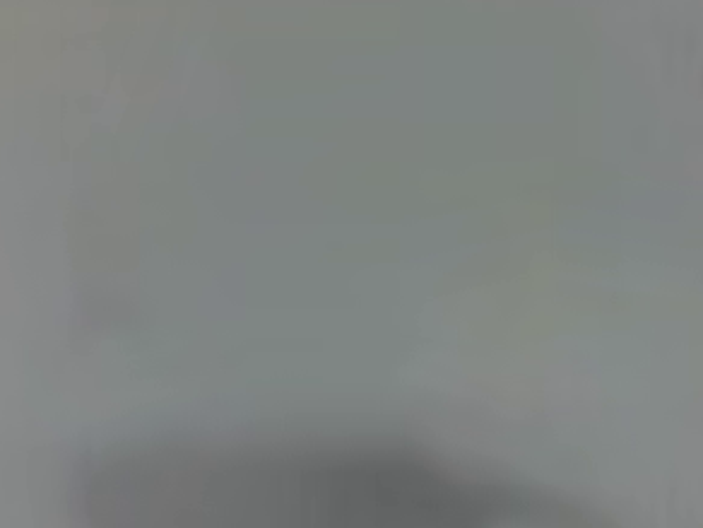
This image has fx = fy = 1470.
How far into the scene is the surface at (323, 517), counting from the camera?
The surface at (323, 517) sits about 0.41 m away.
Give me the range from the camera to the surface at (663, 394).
0.42 m, roughly.
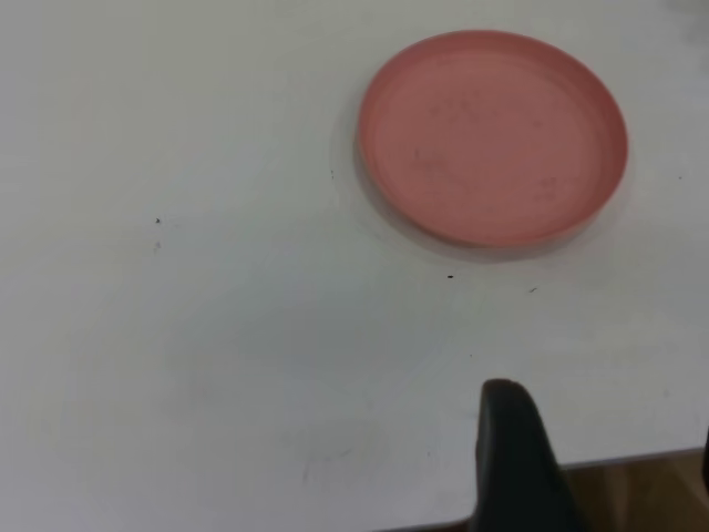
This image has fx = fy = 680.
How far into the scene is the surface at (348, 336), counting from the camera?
The surface at (348, 336) sits about 0.46 m away.
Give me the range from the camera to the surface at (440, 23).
0.59 m, roughly.
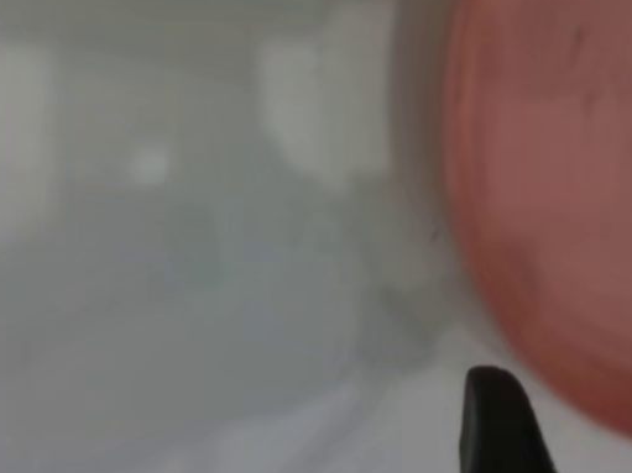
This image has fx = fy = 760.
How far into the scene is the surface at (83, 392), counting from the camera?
The surface at (83, 392) sits about 0.19 m away.
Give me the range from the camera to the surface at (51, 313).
0.19 m, roughly.
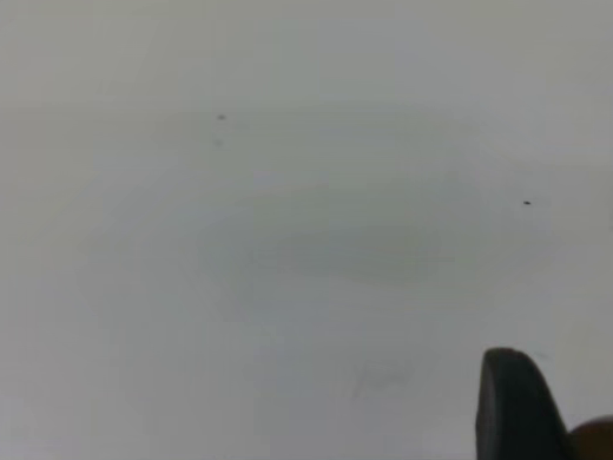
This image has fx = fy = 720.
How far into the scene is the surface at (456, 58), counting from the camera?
The surface at (456, 58) sits about 0.51 m away.
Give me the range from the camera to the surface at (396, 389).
0.42 m, roughly.
